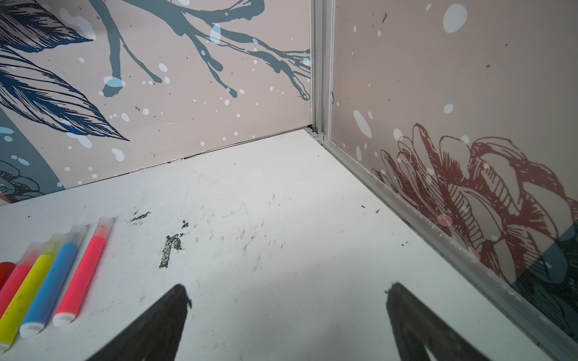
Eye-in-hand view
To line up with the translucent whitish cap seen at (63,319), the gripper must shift left.
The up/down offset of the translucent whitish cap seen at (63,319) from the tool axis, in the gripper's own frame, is 10.9 cm down.
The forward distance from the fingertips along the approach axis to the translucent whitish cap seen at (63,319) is 5.4 cm.
